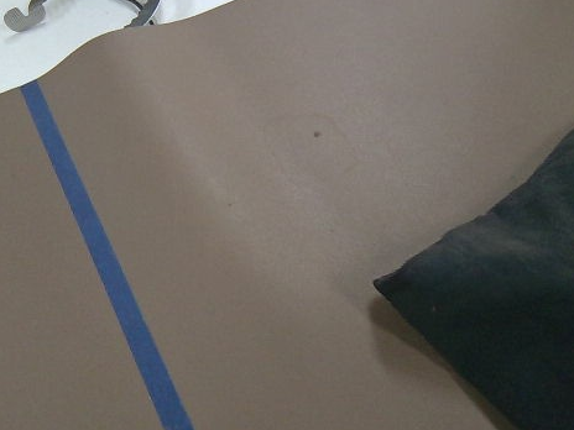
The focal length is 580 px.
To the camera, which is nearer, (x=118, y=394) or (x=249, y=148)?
(x=118, y=394)

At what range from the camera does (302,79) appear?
319 mm

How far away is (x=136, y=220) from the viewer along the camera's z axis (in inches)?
10.88

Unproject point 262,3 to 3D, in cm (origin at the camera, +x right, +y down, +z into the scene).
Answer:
(-1.5, -13.1, 35.2)

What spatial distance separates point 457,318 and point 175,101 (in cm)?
18.4

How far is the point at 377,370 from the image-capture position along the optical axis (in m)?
0.236

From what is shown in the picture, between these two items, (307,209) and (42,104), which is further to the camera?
(42,104)

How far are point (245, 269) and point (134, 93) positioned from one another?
0.126m

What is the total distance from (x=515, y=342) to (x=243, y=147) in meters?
0.157

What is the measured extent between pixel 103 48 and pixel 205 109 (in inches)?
3.05

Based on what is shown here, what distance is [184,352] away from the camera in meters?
0.243

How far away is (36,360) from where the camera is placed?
24.5cm

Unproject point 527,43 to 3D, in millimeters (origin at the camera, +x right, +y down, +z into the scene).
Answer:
(138, -98, 325)

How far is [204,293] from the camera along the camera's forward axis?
0.256 meters

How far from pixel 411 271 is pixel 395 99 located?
105 millimetres

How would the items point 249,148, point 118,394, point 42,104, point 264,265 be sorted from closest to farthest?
point 118,394 < point 264,265 < point 249,148 < point 42,104

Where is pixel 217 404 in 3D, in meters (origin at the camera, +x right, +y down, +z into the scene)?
(-0.028, 0.075, 0.231)

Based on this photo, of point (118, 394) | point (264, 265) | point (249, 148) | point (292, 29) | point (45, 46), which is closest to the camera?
point (118, 394)

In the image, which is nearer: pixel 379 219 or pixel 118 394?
pixel 118 394

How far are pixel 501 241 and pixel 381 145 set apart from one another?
7.7 cm

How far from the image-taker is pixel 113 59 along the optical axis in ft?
1.081

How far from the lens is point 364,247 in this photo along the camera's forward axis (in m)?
0.264

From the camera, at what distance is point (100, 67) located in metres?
0.327
